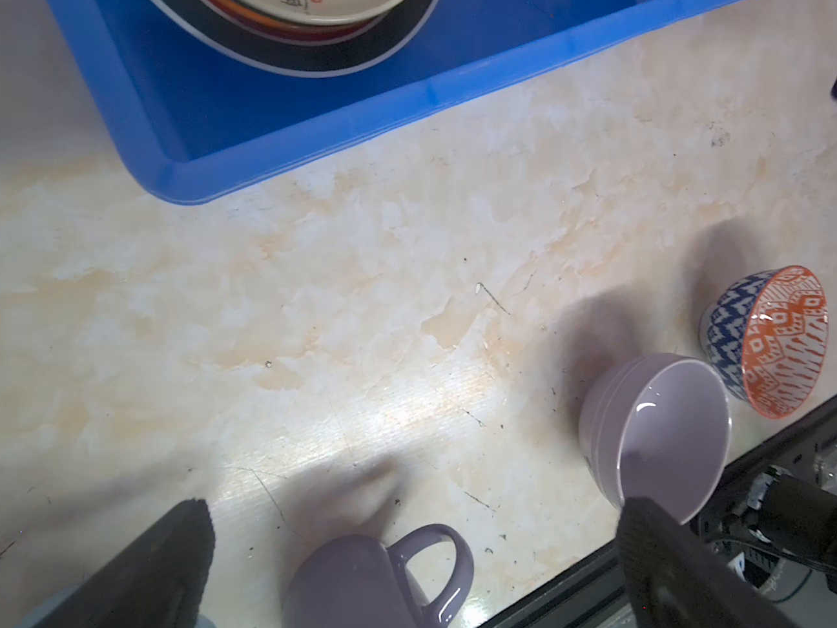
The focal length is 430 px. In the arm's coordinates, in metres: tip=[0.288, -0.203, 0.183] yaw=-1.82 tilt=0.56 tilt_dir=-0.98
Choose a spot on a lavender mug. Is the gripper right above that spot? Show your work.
Lavender mug: pixel (373, 610)
Going straight down, the gripper lands at: (290, 359)
Error right in the image ≈ 0.030 m
Error up in the image ≈ -0.110 m
Image right, in the arm's axes = (cos(yaw), sin(yaw)) = (cos(-1.82), sin(-1.82)) = (-0.247, -0.969)
Image up, in the arm's axes = (-sin(yaw), cos(yaw)) = (0.969, -0.247)
Move = error right · image right + error up · image up = 0.030 · (-0.247, -0.969) + (-0.110) · (0.969, -0.247) = (-0.114, -0.002) m
New position = tip + move = (0.288, -0.203) + (-0.114, -0.002) = (0.174, -0.205) m
Distance to move = √((-0.114)² + (-0.002)²) = 0.114 m
Lined up (within 0.02 m)? 0.114 ≥ 0.02, so no
